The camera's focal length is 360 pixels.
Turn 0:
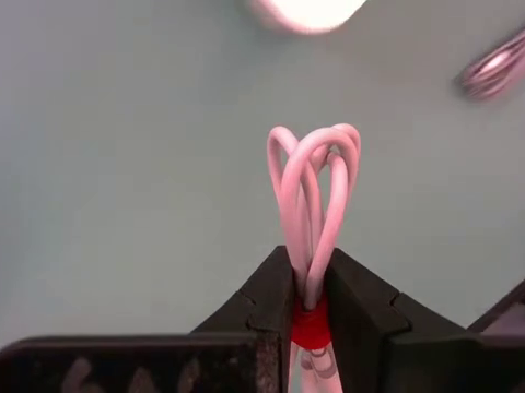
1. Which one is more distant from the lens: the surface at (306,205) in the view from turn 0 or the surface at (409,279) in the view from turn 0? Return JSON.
{"result": "surface at (409,279) in the view from turn 0"}
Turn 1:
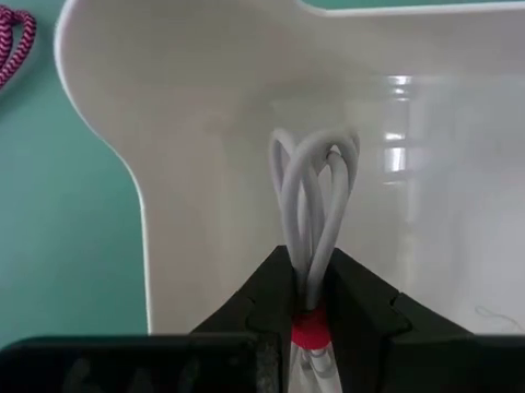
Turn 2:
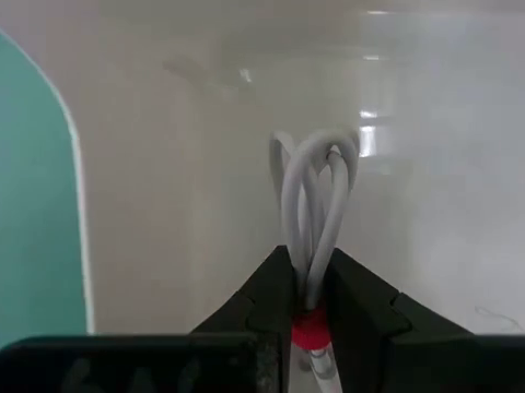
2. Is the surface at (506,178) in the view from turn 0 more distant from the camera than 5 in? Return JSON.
{"result": true}
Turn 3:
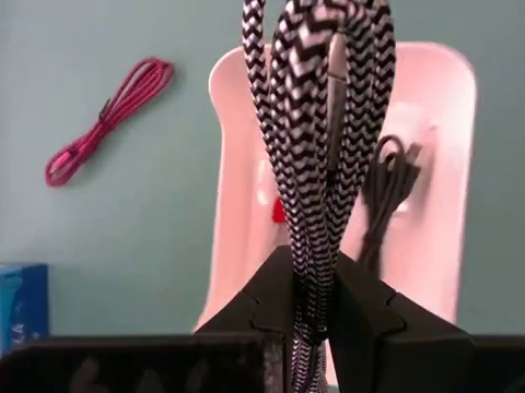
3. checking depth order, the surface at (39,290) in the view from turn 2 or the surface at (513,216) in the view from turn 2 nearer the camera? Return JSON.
{"result": "surface at (513,216) in the view from turn 2"}
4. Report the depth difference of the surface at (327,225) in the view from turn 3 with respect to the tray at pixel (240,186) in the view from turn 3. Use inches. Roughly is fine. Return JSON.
{"result_in": -7}
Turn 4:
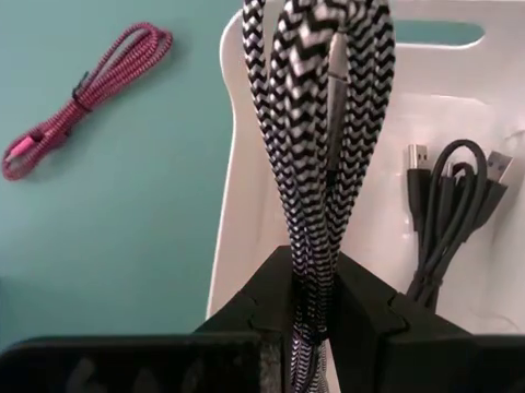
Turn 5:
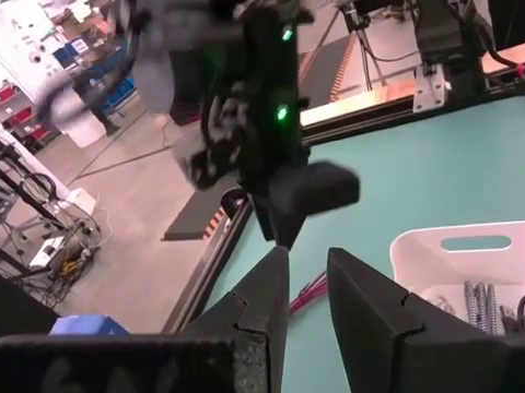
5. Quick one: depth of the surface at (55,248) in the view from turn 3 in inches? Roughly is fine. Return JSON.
{"result_in": 13}
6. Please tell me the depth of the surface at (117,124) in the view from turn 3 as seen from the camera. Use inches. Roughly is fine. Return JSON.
{"result_in": 12}
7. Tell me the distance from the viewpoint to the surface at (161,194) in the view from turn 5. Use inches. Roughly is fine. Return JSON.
{"result_in": 119}
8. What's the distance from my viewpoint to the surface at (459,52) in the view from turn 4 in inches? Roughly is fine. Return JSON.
{"result_in": 6}
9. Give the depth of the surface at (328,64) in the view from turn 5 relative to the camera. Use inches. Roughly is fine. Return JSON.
{"result_in": 123}
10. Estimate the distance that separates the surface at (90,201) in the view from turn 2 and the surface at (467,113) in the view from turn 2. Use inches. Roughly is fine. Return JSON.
{"result_in": 5}
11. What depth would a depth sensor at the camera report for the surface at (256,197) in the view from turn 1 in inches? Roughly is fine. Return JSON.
{"result_in": 5}
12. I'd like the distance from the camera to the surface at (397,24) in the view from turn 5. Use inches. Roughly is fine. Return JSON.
{"result_in": 120}
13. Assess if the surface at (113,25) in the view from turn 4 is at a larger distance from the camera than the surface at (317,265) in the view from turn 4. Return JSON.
{"result": true}
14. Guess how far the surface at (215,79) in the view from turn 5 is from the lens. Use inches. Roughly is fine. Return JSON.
{"result_in": 9}
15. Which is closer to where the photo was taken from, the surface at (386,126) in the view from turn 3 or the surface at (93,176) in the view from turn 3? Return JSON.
{"result": "surface at (386,126) in the view from turn 3"}
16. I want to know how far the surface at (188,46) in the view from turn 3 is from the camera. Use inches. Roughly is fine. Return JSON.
{"result_in": 12}
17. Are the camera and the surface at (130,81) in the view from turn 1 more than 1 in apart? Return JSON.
{"result": true}
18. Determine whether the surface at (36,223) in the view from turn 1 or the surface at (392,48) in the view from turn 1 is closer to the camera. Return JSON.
{"result": "surface at (392,48) in the view from turn 1"}
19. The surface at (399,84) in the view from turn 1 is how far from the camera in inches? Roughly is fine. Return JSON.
{"result_in": 5}
